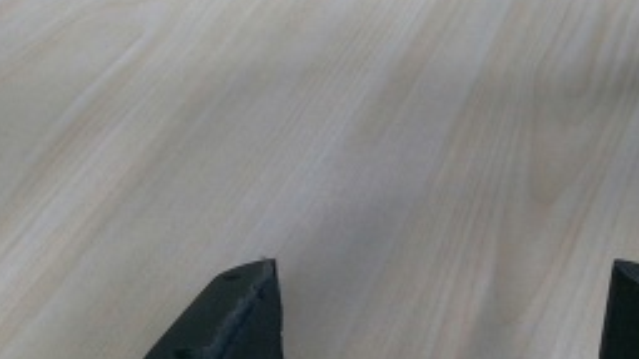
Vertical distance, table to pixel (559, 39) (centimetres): 0.0
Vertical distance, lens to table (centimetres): 14.2
